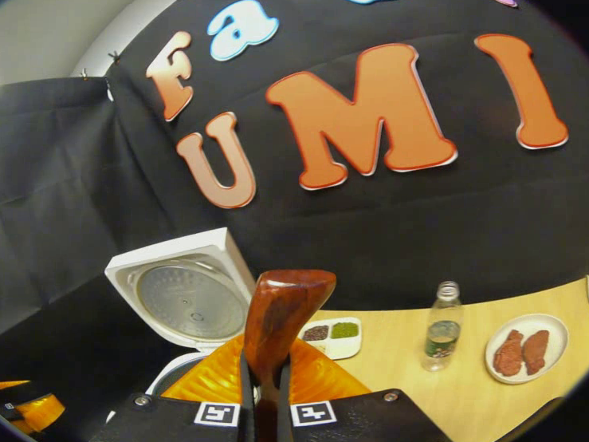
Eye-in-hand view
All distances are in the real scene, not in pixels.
Measure the point at 203,105 to the point at 310,144, straight line.
35.0 cm.
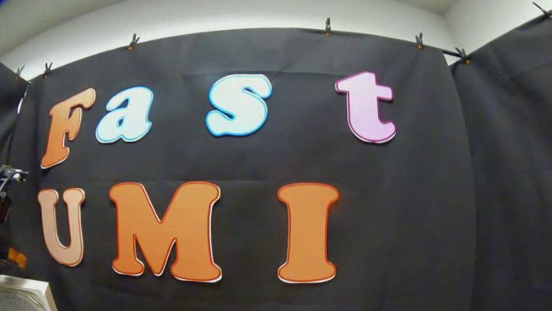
Measure the point at 252,225 to the point at 385,18, straight line.
127.0 cm.
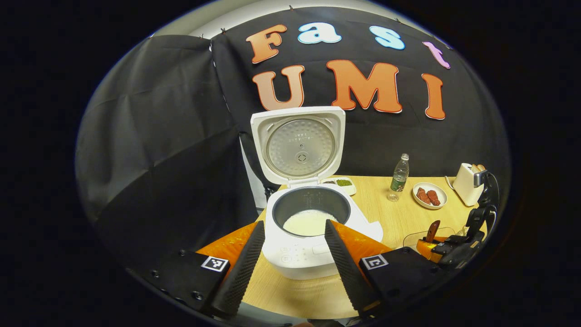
Measure the point at 200,97 to the point at 231,249, straight line.
88.3 cm.
